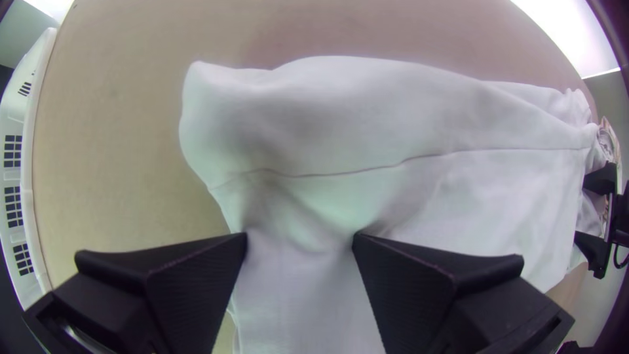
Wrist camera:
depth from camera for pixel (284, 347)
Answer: The camera is 11.5 cm from pixel (284, 347).
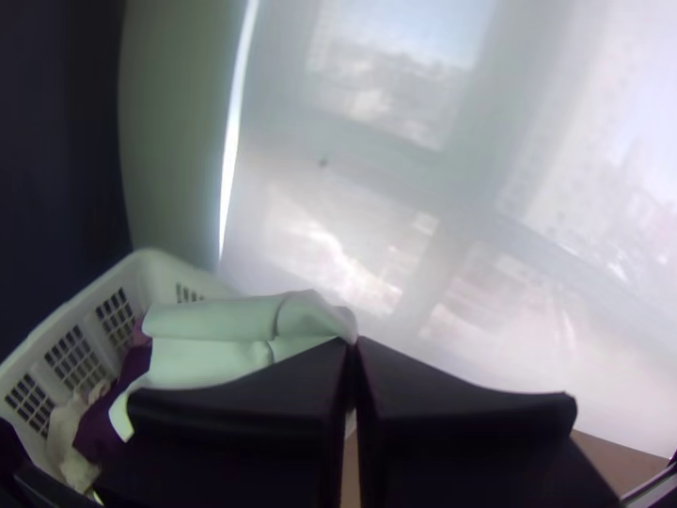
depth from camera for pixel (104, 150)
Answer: The camera is 87.8 cm from pixel (104, 150).
